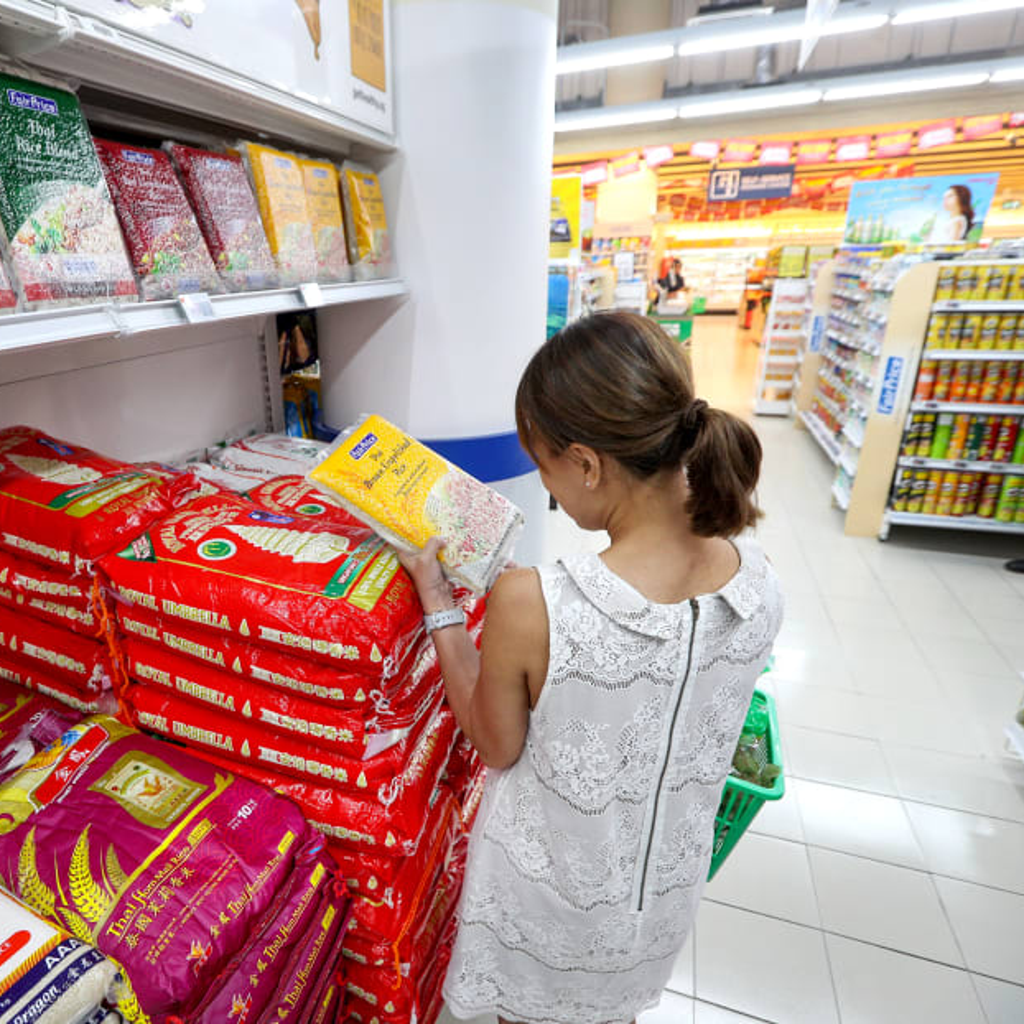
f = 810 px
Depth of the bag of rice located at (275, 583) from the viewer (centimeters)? ~81.4 centimetres
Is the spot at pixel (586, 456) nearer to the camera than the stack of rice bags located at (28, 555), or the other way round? the spot at pixel (586, 456)
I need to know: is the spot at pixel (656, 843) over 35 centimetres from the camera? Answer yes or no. yes
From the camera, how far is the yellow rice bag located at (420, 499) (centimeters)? ~88.1 centimetres
